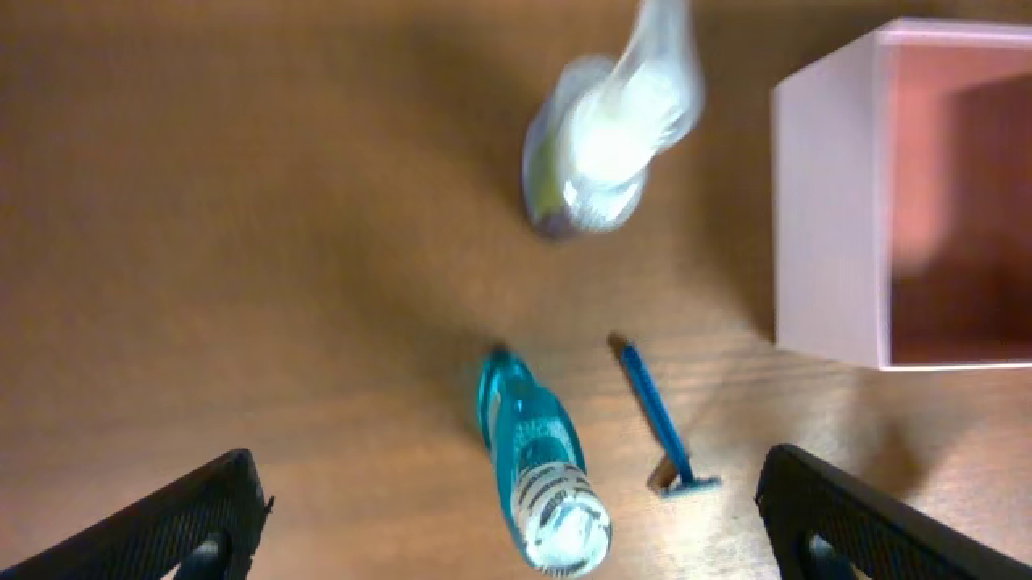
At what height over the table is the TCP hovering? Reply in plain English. The drop is 25.6 cm.
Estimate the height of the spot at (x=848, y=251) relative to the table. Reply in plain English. It's 7.3 cm up.
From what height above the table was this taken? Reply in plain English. It's 35.0 cm up.
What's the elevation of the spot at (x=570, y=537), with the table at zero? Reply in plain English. It's 17.6 cm up.
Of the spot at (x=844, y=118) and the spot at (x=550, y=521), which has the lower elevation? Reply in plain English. It's the spot at (x=844, y=118).
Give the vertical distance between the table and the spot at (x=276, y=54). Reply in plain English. It's 0.0 cm up.
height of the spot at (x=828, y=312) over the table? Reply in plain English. It's 5.5 cm up.
